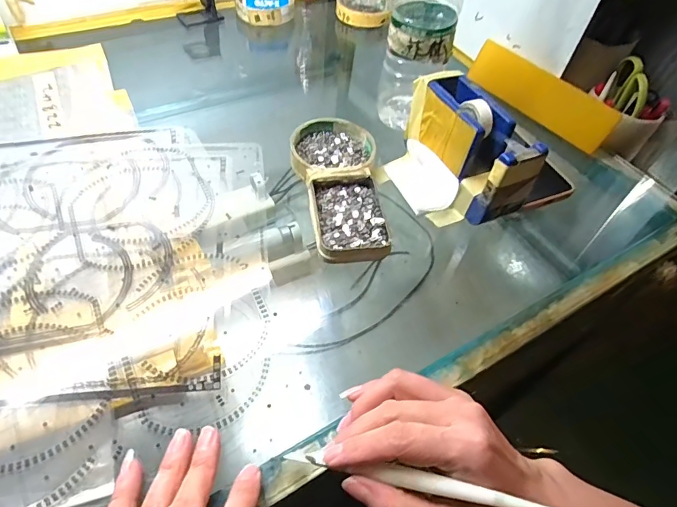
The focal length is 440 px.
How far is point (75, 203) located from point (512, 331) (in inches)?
14.61

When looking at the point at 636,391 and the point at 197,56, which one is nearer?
the point at 197,56

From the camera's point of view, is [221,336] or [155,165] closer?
[221,336]

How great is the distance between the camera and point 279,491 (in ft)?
0.864

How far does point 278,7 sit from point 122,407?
570 mm

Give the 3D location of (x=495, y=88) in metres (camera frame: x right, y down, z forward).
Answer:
(0.206, -0.217, 0.582)

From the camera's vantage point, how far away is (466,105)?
0.396m

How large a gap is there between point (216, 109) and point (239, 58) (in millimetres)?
115

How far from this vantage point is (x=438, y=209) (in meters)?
0.414

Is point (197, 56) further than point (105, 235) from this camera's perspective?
Yes

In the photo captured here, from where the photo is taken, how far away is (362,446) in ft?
0.782

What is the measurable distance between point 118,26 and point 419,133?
46.2 centimetres

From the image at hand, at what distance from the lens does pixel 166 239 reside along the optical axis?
0.350 meters

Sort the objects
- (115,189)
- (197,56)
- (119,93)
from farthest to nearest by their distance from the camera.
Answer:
1. (197,56)
2. (119,93)
3. (115,189)

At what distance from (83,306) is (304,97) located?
0.643 metres

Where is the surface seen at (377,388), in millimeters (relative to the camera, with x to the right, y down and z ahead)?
(24, 83, 271)

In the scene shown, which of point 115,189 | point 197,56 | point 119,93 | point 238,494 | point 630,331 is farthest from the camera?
point 630,331

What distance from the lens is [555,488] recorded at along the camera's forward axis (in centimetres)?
26.4

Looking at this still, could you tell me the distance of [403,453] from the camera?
0.754 ft

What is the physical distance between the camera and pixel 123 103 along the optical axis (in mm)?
466

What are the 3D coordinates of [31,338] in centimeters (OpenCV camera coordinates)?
(-20.0, 5.5, 28.8)

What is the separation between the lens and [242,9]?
622mm

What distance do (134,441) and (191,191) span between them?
0.207m
